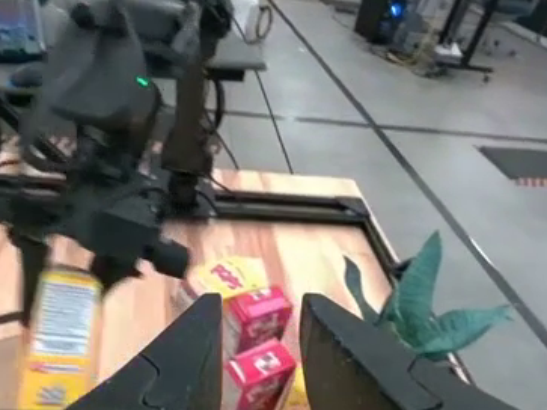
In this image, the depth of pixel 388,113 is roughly 390.8 cm.
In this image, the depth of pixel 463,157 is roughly 354.5 cm.
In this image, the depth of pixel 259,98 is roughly 368.6 cm.
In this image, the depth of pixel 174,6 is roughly 40.9 cm.
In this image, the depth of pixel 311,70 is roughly 437.8 cm.
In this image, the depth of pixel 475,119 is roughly 417.1 cm.
